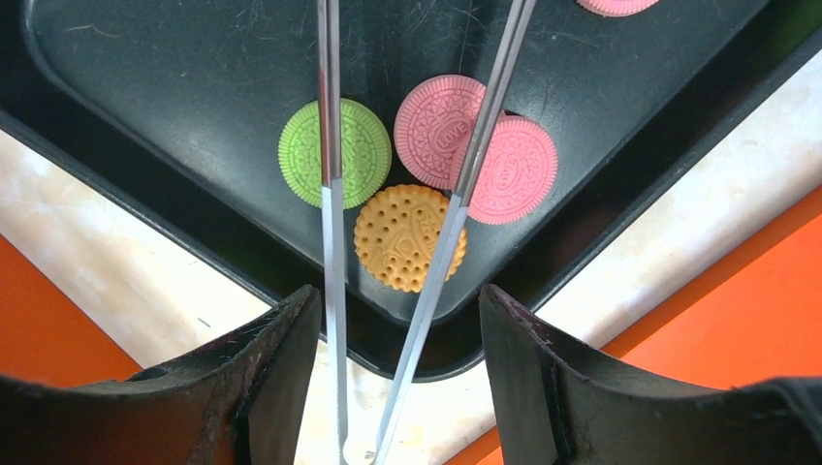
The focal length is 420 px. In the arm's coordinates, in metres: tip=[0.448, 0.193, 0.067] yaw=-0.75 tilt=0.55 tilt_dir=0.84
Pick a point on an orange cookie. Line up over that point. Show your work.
Orange cookie: at (400, 218)
Going straight down, the gripper lands at: (402, 258)
Error right in the image ≈ -0.001 m
Error up in the image ≈ 0.018 m
Image right, in the arm's axes = (cos(yaw), sin(yaw)) = (cos(-0.75), sin(-0.75)) = (0.732, -0.682)
Image up, in the arm's axes = (-sin(yaw), cos(yaw)) = (0.682, 0.732)
Move = error right * image right + error up * image up = -0.001 * (0.732, -0.682) + 0.018 * (0.682, 0.732) = (0.012, 0.014) m
New position = tip + move = (0.448, 0.193) + (0.012, 0.014) = (0.460, 0.207) m
Length of the move = sqrt(0.012^2 + 0.014^2) = 0.018 m
Lined up already (within 0.02 m)? 0.018 < 0.02, so yes
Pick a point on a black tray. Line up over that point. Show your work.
Black tray: at (155, 87)
Going straight down, the gripper lands at: (402, 258)
Error right in the image ≈ -0.098 m
Error up in the image ≈ 0.070 m
Image right, in the arm's axes = (cos(yaw), sin(yaw)) = (cos(-0.75), sin(-0.75)) = (0.732, -0.682)
Image up, in the arm's axes = (-sin(yaw), cos(yaw)) = (0.682, 0.732)
Move = error right * image right + error up * image up = -0.098 * (0.732, -0.682) + 0.070 * (0.682, 0.732) = (-0.024, 0.118) m
New position = tip + move = (0.448, 0.193) + (-0.024, 0.118) = (0.424, 0.311) m
Length of the move = sqrt((-0.024)^2 + 0.118^2) = 0.120 m
Lined up already (within 0.02 m)? 0.120 >= 0.02, so no
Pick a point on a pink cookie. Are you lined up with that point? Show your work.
Pink cookie: at (437, 111)
Going straight down, the gripper lands at: (402, 258)
Error right in the image ≈ 0.014 m
Error up in the image ≈ 0.061 m
Image right, in the arm's axes = (cos(yaw), sin(yaw)) = (cos(-0.75), sin(-0.75)) = (0.732, -0.682)
Image up, in the arm's axes = (-sin(yaw), cos(yaw)) = (0.682, 0.732)
Move = error right * image right + error up * image up = 0.014 * (0.732, -0.682) + 0.061 * (0.682, 0.732) = (0.052, 0.035) m
New position = tip + move = (0.448, 0.193) + (0.052, 0.035) = (0.500, 0.228) m
Length of the move = sqrt(0.052^2 + 0.035^2) = 0.063 m
Lined up (within 0.02 m)? 0.063 >= 0.02, so no
